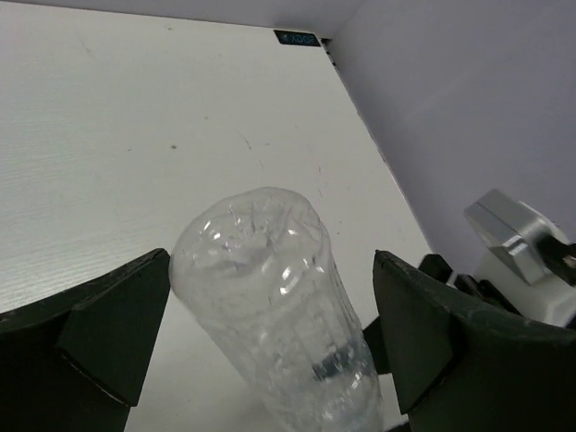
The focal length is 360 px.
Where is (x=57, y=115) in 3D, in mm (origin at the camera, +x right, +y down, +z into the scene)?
(-259, -113, 401)

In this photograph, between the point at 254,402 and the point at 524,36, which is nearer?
the point at 254,402

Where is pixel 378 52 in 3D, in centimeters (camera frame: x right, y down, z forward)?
(17.9, -32.3, 71.5)

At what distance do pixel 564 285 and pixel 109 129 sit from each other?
45.1cm

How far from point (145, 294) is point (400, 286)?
8.4 centimetres

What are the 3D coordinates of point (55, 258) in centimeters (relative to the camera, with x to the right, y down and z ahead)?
(-22.6, 4.1, 34.8)

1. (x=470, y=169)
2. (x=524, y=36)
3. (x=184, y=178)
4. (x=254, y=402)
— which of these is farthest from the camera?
(x=470, y=169)

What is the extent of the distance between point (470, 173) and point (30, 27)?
67.7 cm

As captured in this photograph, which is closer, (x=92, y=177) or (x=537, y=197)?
(x=92, y=177)

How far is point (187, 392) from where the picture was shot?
0.364m

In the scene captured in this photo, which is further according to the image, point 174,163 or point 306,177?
point 306,177

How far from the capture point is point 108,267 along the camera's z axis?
1.214 feet

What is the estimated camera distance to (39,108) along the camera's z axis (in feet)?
1.290

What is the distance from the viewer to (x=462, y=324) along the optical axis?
0.074 meters

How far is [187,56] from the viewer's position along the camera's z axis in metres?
0.532

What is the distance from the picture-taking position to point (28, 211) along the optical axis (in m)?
0.350

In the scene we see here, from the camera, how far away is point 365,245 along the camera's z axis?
22.68 inches

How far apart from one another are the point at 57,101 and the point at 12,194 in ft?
0.409

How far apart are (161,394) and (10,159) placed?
280 mm

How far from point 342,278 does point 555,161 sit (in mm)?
366

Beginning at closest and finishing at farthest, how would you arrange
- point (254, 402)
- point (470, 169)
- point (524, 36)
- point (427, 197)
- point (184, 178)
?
point (254, 402) → point (184, 178) → point (524, 36) → point (470, 169) → point (427, 197)

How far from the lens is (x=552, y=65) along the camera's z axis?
51.9cm

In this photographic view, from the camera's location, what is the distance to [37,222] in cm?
35.1
